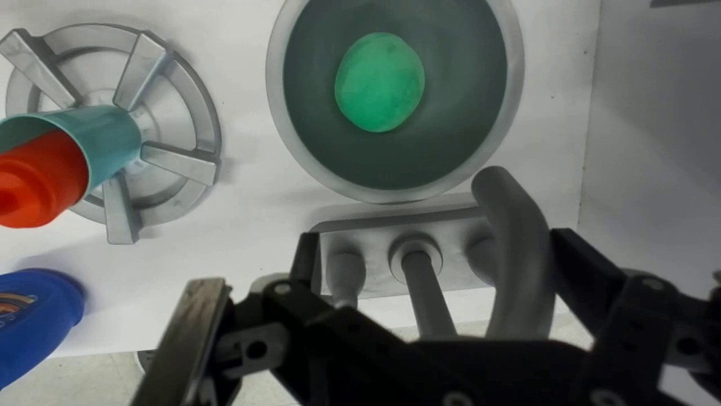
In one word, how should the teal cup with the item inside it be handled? Gently
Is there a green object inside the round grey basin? Yes, there is.
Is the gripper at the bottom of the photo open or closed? It is open.
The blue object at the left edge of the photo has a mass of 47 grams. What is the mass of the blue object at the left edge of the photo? 47 grams
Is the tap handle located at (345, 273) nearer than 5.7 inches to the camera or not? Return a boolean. false
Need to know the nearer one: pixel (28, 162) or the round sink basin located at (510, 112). pixel (28, 162)
